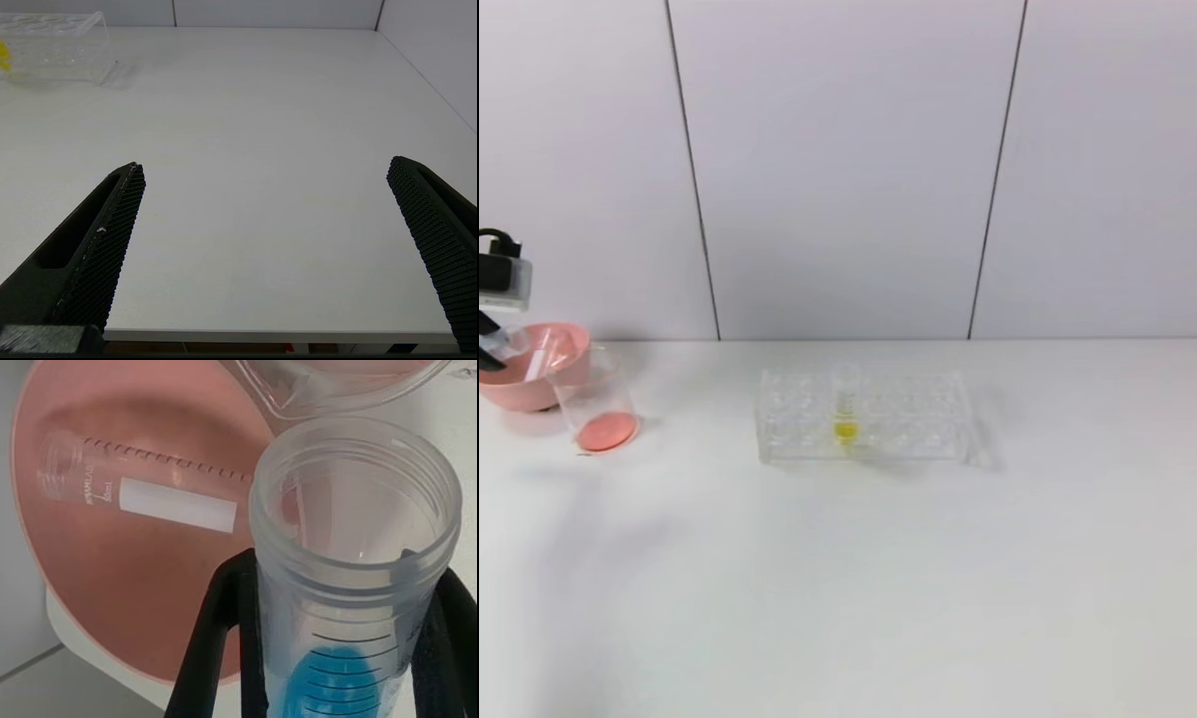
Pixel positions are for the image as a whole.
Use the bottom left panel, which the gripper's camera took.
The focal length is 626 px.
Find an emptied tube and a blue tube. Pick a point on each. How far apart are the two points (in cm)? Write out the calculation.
Emptied tube: at (133, 488), depth ~ 26.4 cm
Blue tube: at (346, 637), depth ~ 10.5 cm
Difference in the image plane ~ 9.0 cm
Depth difference = 26.4 - 10.5 = 15.9 cm
Straight-line distance = sqrt(difference in the image plane**2 + depth difference**2) = sqrt(9.0**2 + 15.9**2) = 18.3 cm
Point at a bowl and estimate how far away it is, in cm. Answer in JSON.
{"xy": [124, 570], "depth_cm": 31.0}
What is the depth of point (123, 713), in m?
0.592
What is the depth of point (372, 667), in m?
0.111
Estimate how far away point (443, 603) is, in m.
0.110
